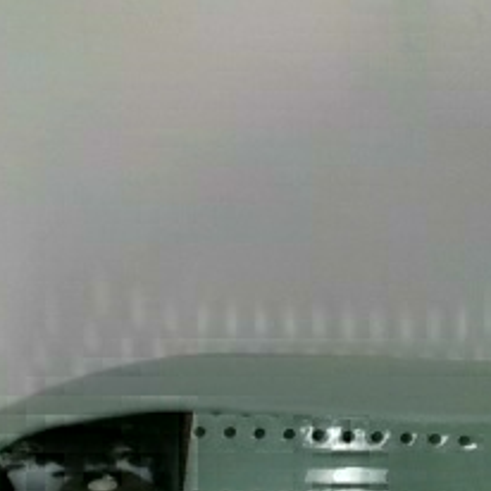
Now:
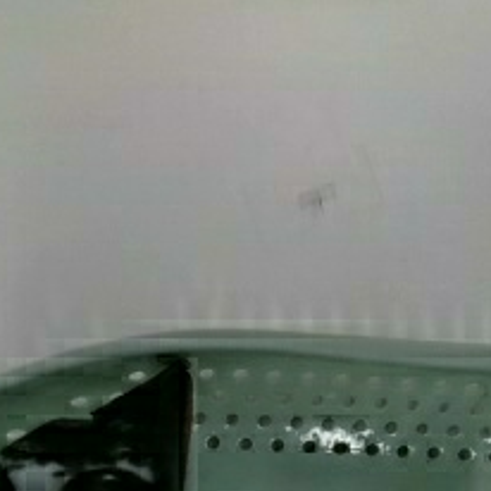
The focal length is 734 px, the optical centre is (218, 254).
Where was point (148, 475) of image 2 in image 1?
on the gripper
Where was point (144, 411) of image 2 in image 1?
on the gripper
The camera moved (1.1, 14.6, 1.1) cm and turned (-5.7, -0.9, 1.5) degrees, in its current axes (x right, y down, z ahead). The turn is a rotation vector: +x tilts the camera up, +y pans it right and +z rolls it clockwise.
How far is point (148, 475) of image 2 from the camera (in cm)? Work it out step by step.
In image 1: it moves with the camera, so can't triangulate
Depth ≈ 11.0 cm
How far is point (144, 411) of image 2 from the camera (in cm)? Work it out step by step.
In image 1: it moves with the camera, so can't triangulate
Depth ≈ 12.8 cm
